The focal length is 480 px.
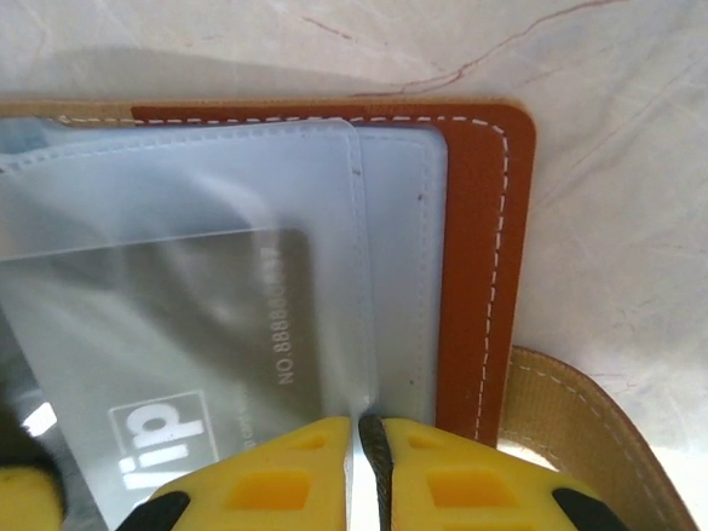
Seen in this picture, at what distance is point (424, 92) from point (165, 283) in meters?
0.050

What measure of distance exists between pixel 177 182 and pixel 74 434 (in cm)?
6.2

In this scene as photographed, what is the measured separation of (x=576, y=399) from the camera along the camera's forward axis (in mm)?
74

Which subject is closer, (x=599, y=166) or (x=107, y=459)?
(x=599, y=166)

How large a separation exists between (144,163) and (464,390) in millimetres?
61

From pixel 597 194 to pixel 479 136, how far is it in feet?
0.064

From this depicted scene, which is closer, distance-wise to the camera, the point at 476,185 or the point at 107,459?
the point at 476,185

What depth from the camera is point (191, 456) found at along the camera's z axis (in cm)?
9.3

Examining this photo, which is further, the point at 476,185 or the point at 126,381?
the point at 126,381

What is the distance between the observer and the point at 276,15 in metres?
0.064

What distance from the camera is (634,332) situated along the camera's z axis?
74 millimetres

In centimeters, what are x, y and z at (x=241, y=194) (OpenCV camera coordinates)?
(-1.6, -1.0, 6.8)

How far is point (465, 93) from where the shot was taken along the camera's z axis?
63 millimetres

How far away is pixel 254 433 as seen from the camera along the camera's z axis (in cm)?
9.0

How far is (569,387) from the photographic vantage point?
75 mm

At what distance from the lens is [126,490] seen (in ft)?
0.328

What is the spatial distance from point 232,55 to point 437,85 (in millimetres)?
30

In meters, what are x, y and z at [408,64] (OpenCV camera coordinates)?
(0.007, -0.027, 0.063)

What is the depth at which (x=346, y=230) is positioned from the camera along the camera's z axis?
68mm

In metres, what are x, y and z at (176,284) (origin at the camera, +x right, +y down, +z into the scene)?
(-0.029, 0.003, 0.077)
